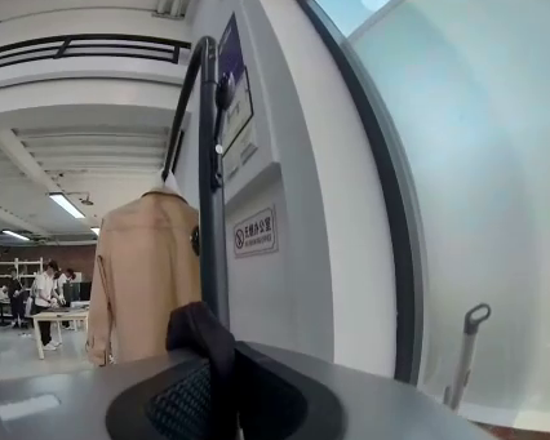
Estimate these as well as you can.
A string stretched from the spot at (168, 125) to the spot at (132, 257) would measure 1.399 meters.
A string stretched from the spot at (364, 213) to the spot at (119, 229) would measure 0.789 meters.
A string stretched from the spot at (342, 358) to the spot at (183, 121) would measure 1.859 meters.
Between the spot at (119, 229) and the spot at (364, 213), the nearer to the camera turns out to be the spot at (364, 213).
